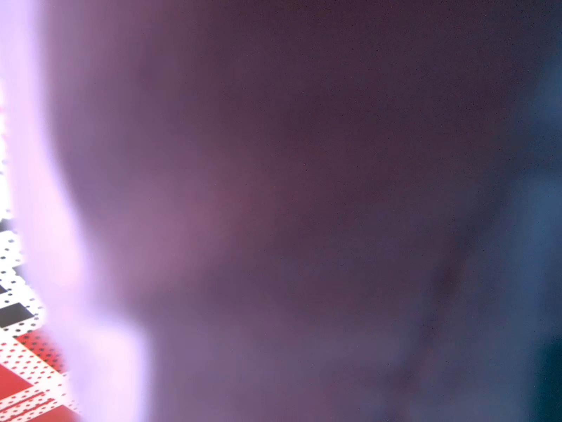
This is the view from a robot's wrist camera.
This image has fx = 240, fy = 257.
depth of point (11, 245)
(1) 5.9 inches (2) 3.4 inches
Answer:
1
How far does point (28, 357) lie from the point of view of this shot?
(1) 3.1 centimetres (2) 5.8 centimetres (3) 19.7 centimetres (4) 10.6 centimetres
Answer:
3
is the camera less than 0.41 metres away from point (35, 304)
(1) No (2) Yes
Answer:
2
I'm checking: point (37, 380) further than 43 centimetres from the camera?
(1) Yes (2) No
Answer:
2
